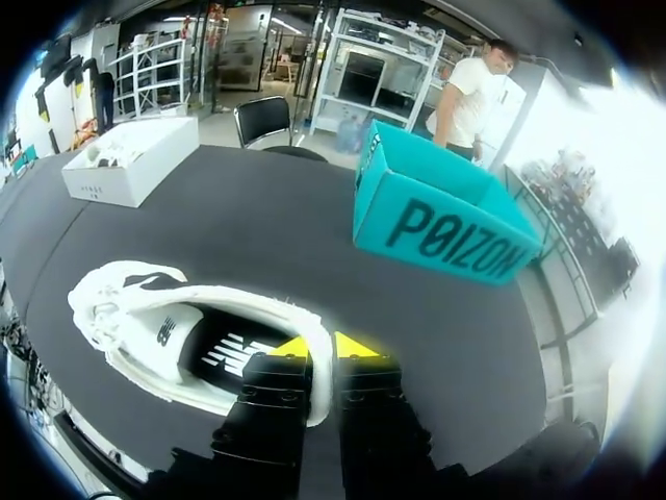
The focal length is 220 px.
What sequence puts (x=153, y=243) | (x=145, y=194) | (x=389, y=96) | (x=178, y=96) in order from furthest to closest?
(x=178, y=96) → (x=389, y=96) → (x=145, y=194) → (x=153, y=243)

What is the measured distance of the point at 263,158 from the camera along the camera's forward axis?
521mm

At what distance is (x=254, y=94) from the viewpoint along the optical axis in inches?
151.08

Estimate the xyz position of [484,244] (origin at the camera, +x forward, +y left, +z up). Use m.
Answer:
(0.320, -0.285, 0.015)

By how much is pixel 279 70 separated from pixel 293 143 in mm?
3751

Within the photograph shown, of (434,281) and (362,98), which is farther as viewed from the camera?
(362,98)

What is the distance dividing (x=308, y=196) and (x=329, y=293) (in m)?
0.23

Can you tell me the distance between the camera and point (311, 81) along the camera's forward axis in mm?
2111

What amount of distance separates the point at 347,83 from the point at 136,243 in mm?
2666

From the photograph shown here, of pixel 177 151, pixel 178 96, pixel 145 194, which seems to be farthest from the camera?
pixel 178 96

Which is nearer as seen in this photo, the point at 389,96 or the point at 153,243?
the point at 153,243

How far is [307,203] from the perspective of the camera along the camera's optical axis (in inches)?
17.07

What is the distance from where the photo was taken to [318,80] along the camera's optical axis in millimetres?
2103

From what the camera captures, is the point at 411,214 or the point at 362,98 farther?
the point at 362,98

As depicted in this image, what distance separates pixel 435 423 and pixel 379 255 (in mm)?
297

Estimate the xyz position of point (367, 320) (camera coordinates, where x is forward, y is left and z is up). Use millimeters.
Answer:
(299, -60, -96)

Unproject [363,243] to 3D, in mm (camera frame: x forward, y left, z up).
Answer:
(368, -64, 16)

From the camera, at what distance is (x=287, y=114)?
905 millimetres

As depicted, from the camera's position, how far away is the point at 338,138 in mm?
2288

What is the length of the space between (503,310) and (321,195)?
0.49 m

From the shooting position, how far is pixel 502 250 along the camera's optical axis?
321 millimetres

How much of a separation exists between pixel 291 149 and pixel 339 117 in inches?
80.98

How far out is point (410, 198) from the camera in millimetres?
288
